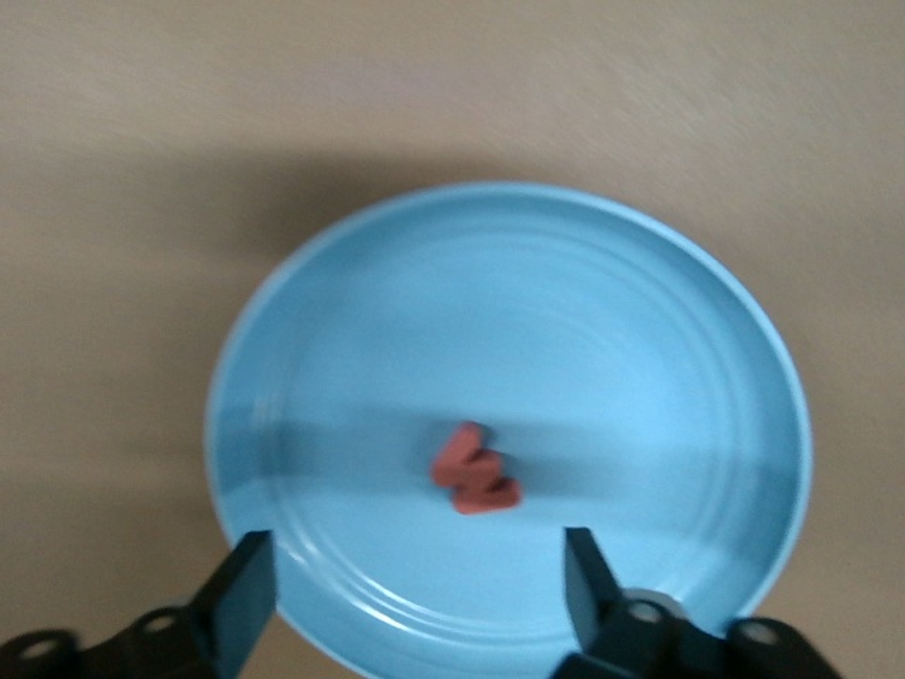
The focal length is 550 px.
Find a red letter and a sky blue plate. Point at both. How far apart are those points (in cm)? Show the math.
Red letter: pixel (475, 470), depth ≈ 19.6 cm
Sky blue plate: pixel (354, 324), depth ≈ 18.7 cm
Offset in the image plane ≈ 6.6 cm
Depth offset = 19.6 - 18.7 = 0.9 cm
Distance = sqrt(offset in the image plane^2 + depth offset^2) = sqrt(6.6^2 + 0.9^2) = 6.7 cm
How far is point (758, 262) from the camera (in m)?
0.176
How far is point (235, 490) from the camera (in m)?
0.196
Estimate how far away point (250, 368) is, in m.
0.183
